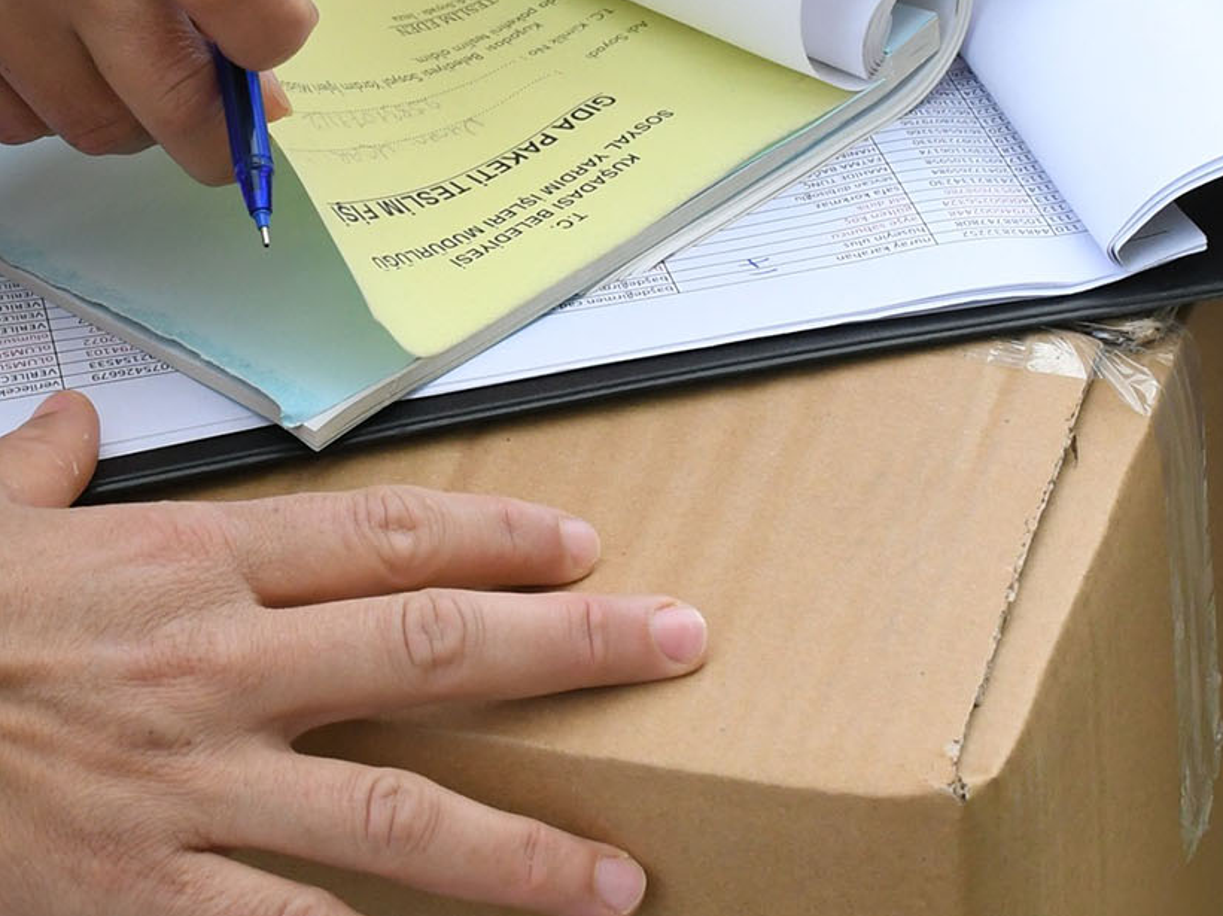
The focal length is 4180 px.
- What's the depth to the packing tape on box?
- 78.1 centimetres
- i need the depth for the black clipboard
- 78.6 centimetres
